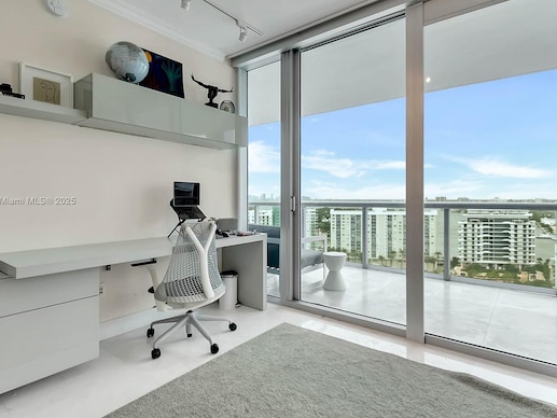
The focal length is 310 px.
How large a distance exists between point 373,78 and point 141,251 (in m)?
2.60

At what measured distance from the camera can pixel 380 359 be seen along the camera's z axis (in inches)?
83.9

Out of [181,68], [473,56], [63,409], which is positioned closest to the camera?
[63,409]

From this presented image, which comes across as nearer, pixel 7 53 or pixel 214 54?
pixel 7 53

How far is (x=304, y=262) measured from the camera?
3.28 m

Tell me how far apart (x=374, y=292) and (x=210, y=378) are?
1.93 m

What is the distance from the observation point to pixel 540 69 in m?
2.21

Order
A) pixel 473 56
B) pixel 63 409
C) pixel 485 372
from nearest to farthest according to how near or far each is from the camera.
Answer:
pixel 63 409, pixel 485 372, pixel 473 56

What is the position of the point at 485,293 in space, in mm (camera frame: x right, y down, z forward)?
(1956, 795, 2900)

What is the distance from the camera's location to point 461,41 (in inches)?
95.9

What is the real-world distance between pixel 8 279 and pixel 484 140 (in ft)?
11.2

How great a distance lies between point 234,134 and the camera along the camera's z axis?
3137 mm

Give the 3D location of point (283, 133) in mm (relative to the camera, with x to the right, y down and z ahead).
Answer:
(58, -809, 3227)

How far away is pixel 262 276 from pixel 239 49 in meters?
2.44

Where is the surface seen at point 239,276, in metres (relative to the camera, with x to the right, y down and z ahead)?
(-0.42, 0.72, 3.34)

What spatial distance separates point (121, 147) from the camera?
2.61 meters

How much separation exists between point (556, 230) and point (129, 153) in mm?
3461

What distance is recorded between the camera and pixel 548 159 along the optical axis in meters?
2.23

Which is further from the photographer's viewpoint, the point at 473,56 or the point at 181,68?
the point at 181,68

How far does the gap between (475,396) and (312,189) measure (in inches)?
82.0

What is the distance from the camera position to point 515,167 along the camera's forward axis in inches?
95.0

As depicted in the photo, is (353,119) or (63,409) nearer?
(63,409)

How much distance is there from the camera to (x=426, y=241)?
243 cm
